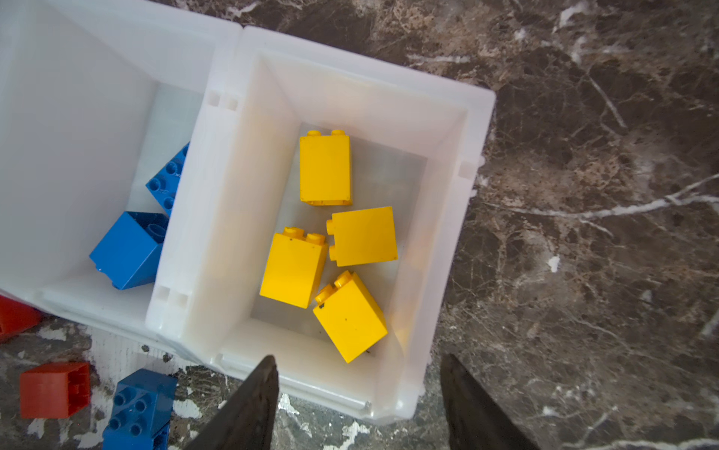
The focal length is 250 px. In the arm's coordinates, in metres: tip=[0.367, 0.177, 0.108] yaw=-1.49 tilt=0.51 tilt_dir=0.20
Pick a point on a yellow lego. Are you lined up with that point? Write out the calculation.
Yellow lego: at (350, 316)
Where the gripper would land: (362, 317)
Gap right in the picture ≈ -0.007 m
Gap up in the picture ≈ 0.001 m
Picture right, in the arm's axes = (cos(yaw), sin(yaw)) = (cos(-1.49), sin(-1.49)) = (0.081, -0.997)
Picture up, in the arm's axes = (-sin(yaw), cos(yaw)) = (0.997, 0.081)
Move = gap right × picture right + gap up × picture up = -0.007 × (0.081, -0.997) + 0.001 × (0.997, 0.081) = (0.000, 0.007) m
New position = tip + move = (0.367, 0.177) + (0.000, 0.007) = (0.367, 0.184) m
Length of the move = √(0.000² + 0.007²) = 0.007 m
Lined up (within 0.02 m)? 0.007 < 0.02, so yes
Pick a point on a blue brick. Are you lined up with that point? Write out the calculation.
Blue brick: at (126, 255)
Where the gripper would land: (362, 317)
Gap right in the picture ≈ -0.155 m
Gap up in the picture ≈ 0.036 m
Picture right, in the arm's axes = (cos(yaw), sin(yaw)) = (cos(-1.49), sin(-1.49)) = (0.081, -0.997)
Picture up, in the arm's axes = (-sin(yaw), cos(yaw)) = (0.997, 0.081)
Move = gap right × picture right + gap up × picture up = -0.155 × (0.081, -0.997) + 0.036 × (0.997, 0.081) = (0.023, 0.157) m
New position = tip + move = (0.367, 0.177) + (0.023, 0.157) = (0.390, 0.334) m
Length of the move = √(0.023² + 0.157²) = 0.159 m
Lined up (within 0.02 m)? 0.159 ≥ 0.02, so no
